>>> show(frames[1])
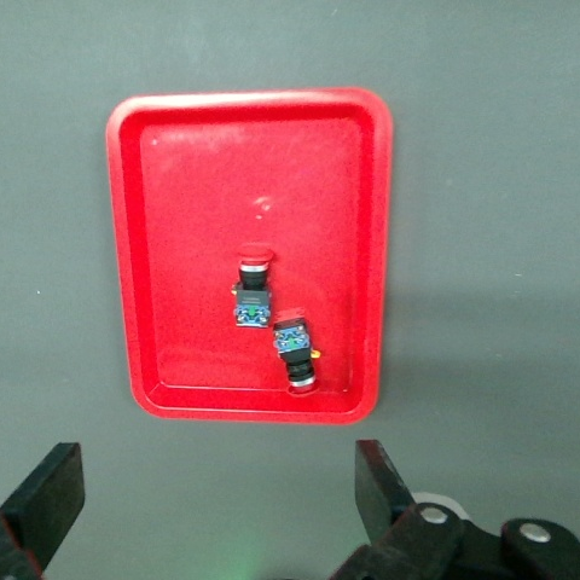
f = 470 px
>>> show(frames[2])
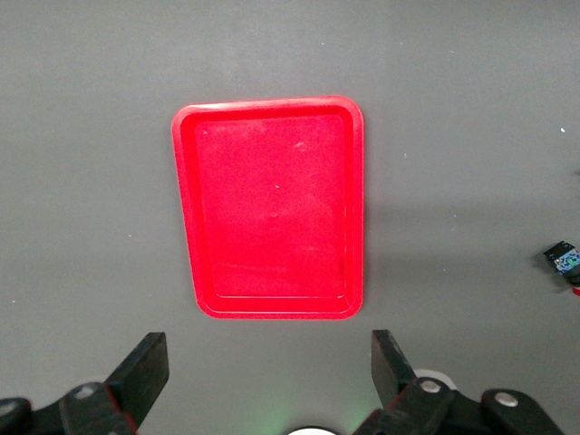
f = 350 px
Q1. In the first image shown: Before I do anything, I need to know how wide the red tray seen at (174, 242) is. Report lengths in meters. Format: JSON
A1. {"estimate_m": 0.270}

